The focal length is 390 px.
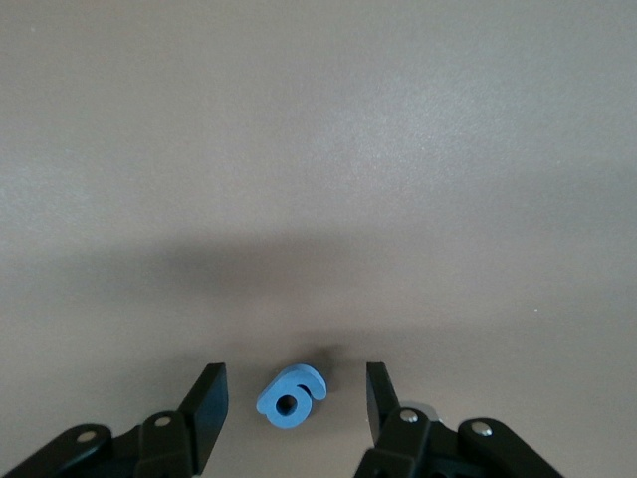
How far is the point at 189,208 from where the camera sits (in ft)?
0.614

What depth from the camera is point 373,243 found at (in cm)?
18.8

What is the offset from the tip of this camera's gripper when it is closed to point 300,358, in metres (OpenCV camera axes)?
(0.000, 0.000, 0.030)

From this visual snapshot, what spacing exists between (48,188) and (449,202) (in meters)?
0.196

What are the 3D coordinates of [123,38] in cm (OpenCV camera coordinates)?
(-9.3, -9.6, 18.1)

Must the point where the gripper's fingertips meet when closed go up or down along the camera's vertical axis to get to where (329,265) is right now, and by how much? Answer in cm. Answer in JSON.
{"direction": "up", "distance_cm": 4.8}

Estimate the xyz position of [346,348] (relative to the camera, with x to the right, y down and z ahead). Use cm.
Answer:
(1.3, 5.4, 19.3)

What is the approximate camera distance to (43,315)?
0.634ft

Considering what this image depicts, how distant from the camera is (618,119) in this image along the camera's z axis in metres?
0.181

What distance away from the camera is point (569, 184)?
7.25 inches

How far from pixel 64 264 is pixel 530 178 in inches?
9.15

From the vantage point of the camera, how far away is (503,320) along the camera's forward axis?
19.1 centimetres

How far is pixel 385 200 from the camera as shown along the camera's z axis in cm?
18.6

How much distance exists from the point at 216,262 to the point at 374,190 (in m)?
0.085

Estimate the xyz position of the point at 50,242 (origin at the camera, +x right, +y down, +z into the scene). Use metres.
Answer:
(-0.134, 0.001, 0.190)

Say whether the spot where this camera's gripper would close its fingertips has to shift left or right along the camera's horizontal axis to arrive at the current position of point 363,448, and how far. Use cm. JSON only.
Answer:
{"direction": "right", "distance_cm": 3.3}

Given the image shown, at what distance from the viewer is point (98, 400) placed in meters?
0.197

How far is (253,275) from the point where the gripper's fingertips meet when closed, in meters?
0.055

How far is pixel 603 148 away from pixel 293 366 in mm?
183

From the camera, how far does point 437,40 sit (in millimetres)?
179

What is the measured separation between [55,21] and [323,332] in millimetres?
196

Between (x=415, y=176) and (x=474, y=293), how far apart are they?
6.4 centimetres
